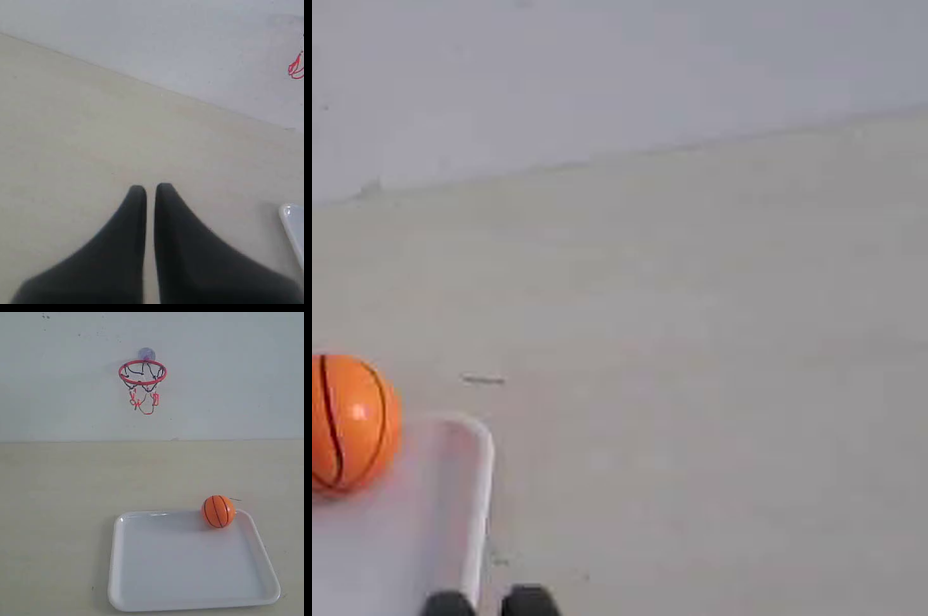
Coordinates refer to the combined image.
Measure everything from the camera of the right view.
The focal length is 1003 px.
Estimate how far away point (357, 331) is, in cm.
54.6
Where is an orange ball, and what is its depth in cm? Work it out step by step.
Position in the image: (329, 423)
Edges: (329, 355), (329, 496)
Apparent size = 496 - 355 = 141 px
Actual size ≈ 5.8 cm
Distance = focal length · actual size / apparent size = 1003 · 5.8 / 141 = 41.3 cm
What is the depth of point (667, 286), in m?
0.51
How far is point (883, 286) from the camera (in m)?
0.47
